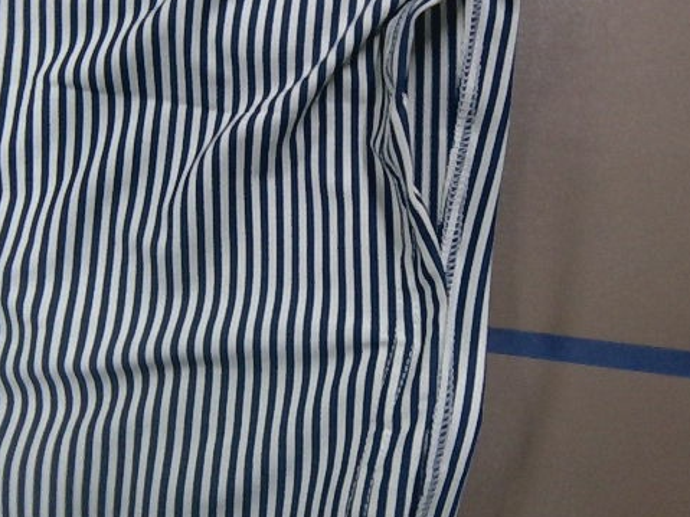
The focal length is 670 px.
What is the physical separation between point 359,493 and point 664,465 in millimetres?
113

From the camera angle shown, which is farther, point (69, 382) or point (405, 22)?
point (69, 382)

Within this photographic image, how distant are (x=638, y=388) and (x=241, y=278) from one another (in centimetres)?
15.3

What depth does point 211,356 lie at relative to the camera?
25.1cm

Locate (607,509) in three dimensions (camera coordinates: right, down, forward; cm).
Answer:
(9.6, 9.2, 25.4)

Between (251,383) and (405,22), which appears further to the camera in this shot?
(251,383)

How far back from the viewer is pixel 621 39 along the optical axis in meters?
0.25

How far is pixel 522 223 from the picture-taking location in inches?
9.96

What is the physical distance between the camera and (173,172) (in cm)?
25.2

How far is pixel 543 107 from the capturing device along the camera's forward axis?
0.25 meters

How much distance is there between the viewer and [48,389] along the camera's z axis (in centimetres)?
25.6

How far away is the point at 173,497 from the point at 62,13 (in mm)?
191

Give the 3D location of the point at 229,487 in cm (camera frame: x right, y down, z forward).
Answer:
(-4.3, 8.6, 25.4)

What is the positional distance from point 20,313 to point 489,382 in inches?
7.08

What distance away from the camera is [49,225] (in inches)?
9.92

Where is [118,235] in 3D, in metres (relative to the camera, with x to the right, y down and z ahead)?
(-0.087, -0.009, 0.252)

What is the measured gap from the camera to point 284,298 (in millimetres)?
253

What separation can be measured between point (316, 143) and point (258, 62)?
3.8 centimetres

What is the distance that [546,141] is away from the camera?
0.827 ft

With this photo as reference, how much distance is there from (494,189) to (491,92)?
3.7 cm
